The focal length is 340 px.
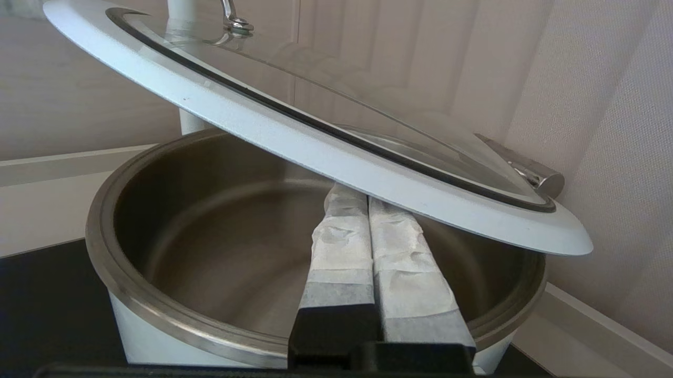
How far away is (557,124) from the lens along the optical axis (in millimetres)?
325

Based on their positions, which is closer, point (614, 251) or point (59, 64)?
point (614, 251)

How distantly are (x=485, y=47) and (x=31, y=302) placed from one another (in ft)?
1.653

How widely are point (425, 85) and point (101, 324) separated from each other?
0.431m

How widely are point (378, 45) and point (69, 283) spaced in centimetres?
46.7

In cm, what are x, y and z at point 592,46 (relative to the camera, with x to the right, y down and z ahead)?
(22.0, -12.5, 29.0)

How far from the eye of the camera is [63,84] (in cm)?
46.4

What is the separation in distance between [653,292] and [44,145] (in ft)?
2.394

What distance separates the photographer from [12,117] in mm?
446

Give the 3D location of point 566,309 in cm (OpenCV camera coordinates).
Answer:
(21.9, 11.5, 32.1)

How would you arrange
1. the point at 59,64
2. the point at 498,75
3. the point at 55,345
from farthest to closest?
1. the point at 59,64
2. the point at 498,75
3. the point at 55,345

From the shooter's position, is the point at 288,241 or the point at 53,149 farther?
the point at 53,149

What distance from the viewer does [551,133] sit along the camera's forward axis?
1.087 feet

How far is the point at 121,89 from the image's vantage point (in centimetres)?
50.5

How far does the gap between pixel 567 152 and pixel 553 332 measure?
17.0cm

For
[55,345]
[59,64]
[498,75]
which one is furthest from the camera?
[59,64]

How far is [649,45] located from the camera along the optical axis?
25.8 cm

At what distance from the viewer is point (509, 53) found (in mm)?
350

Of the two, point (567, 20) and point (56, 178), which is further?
point (56, 178)

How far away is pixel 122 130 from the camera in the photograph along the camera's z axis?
0.523 meters

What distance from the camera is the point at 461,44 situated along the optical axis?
39.1 cm

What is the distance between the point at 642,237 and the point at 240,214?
383 millimetres

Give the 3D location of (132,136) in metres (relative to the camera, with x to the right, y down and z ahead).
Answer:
(-0.329, -0.086, 0.534)
